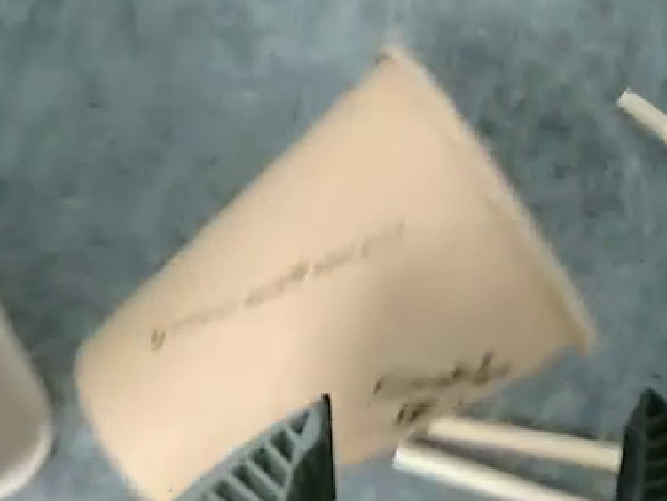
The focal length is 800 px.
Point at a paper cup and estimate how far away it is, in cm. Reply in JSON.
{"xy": [378, 276], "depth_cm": 14.2}
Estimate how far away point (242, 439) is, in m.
0.149
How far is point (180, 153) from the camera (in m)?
0.202
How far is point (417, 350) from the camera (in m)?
0.146
